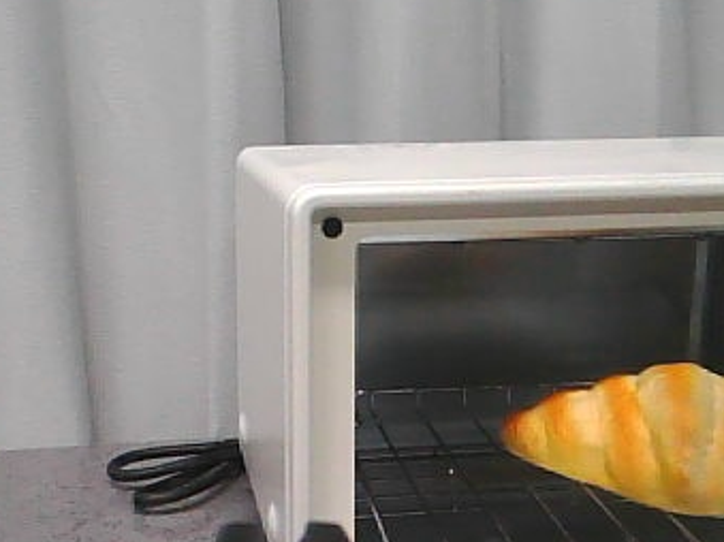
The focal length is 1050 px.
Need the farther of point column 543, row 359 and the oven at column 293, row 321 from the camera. point column 543, row 359
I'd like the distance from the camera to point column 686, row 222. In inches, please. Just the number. 16.6
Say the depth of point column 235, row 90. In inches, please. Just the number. 26.2
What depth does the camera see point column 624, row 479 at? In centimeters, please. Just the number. 41.8
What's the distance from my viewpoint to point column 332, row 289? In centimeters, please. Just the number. 39.7
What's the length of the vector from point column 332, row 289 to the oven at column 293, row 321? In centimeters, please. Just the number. 1.9
